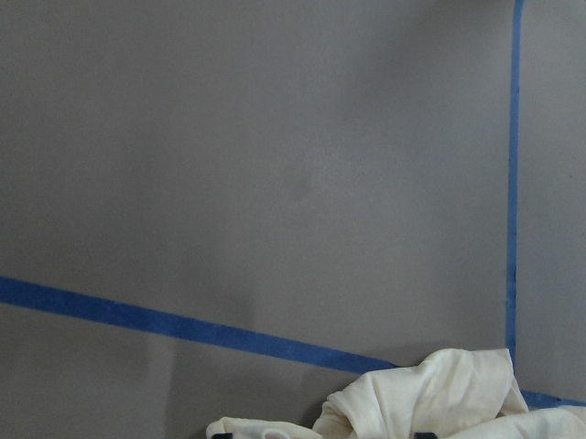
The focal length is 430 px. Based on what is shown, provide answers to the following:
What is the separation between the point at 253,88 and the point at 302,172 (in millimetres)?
56

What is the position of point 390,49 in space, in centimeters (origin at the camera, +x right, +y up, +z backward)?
(6.8, 12.1, -29.9)

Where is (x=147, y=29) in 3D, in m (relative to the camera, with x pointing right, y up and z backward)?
(-0.076, 0.101, -0.223)

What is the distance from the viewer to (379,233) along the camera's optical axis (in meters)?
0.262

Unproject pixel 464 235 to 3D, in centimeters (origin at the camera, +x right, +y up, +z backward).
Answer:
(11.8, -0.9, -29.4)

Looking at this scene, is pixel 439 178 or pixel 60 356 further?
pixel 439 178

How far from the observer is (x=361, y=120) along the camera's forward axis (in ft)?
0.900

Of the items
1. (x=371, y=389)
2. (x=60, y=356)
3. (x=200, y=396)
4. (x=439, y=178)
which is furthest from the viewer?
(x=439, y=178)

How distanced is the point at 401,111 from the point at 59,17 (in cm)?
20.8

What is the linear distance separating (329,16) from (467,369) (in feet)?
0.779

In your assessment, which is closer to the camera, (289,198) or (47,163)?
(47,163)

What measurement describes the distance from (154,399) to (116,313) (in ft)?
0.137

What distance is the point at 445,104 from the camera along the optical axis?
313mm

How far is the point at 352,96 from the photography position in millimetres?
275

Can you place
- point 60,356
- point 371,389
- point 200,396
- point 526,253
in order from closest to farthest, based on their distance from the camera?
point 60,356 < point 200,396 < point 371,389 < point 526,253

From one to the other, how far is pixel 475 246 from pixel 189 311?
20.1 centimetres

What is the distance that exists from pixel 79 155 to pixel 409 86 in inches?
8.61

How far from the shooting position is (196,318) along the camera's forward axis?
204mm

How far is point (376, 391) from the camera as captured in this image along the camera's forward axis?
22.1 cm

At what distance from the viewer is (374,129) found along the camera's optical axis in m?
0.278

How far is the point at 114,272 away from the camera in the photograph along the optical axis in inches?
7.59

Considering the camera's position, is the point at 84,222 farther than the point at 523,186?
No

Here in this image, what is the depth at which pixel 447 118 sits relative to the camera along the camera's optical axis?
311mm
